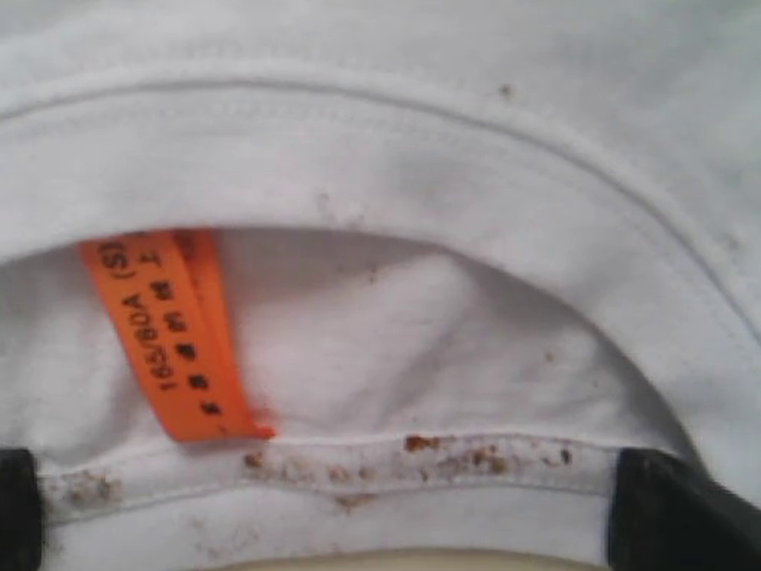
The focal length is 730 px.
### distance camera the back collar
11.6 cm

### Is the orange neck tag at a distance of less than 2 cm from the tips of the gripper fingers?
no

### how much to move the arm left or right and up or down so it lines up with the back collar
right: 0.1 cm and up: 0.3 cm

